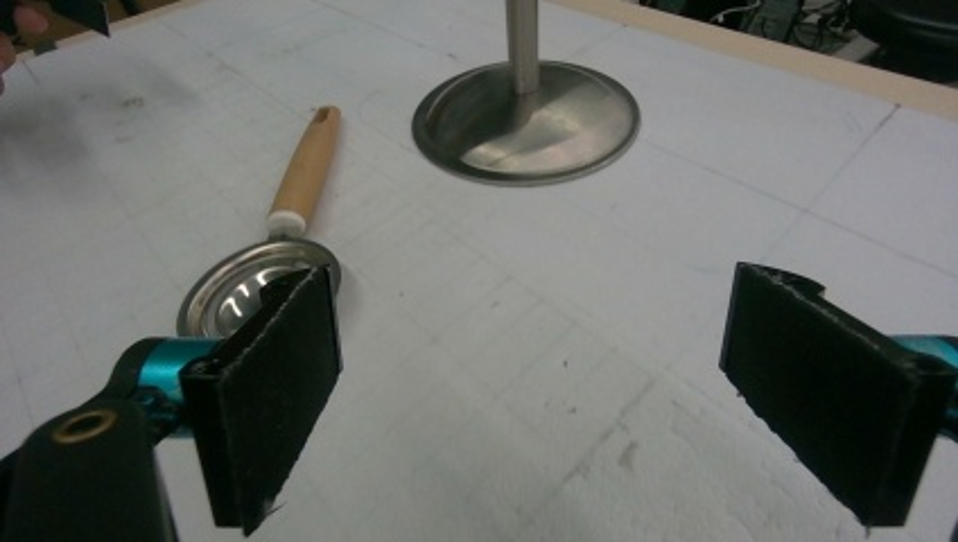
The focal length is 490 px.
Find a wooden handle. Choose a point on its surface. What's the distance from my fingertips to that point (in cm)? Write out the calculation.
Where the fingertips would meet: at (517, 299), depth ≈ 11.2 cm
Wooden handle: at (303, 179), depth ≈ 26.7 cm
Ahead = object depth − fingertip depth = 26.7 − 11.2 = 15.5 cm
Right of the fingertips ≈ -10.4 cm
Down from the fingertips ≈ -5.6 cm
Total distance = √(ahead² + right² + down²) = √(15.5² + (-10.4)² + (-5.6)²) = 19.5 cm
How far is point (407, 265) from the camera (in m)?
0.239
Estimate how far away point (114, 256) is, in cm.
26.5
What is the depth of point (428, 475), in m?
0.170
